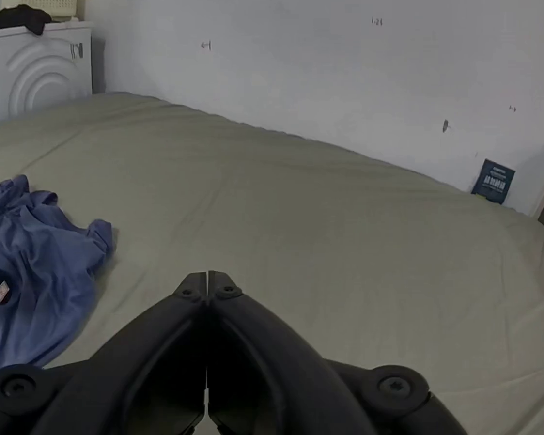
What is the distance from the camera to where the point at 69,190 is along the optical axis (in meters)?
0.444

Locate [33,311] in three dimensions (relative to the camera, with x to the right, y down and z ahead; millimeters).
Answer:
(-283, 139, 246)

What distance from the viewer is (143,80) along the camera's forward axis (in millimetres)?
1098

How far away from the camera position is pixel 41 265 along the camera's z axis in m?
0.284

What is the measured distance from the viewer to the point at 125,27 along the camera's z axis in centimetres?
96.3

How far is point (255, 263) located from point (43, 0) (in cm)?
146.7

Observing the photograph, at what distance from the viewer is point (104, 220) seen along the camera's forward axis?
0.416 metres

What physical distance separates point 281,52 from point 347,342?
939mm

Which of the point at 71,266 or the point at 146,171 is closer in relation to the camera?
the point at 71,266

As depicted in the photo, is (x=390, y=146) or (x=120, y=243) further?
(x=390, y=146)

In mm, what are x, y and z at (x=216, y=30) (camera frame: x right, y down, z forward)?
(-190, -734, 894)

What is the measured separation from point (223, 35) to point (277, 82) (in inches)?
11.60

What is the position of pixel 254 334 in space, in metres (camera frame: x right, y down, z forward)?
(-0.004, 0.034, 0.077)

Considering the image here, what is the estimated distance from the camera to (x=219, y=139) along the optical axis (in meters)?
0.784

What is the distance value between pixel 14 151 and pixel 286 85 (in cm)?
94.1

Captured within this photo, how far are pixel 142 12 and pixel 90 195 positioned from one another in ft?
3.370

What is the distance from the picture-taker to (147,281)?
0.355 meters

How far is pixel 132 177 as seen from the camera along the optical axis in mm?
537

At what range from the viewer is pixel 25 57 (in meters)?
0.626

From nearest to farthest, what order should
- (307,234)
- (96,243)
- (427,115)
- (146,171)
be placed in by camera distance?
(96,243)
(307,234)
(146,171)
(427,115)

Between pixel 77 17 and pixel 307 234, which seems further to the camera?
pixel 77 17

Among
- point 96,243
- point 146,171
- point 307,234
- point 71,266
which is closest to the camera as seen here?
point 71,266

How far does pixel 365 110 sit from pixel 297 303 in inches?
31.34
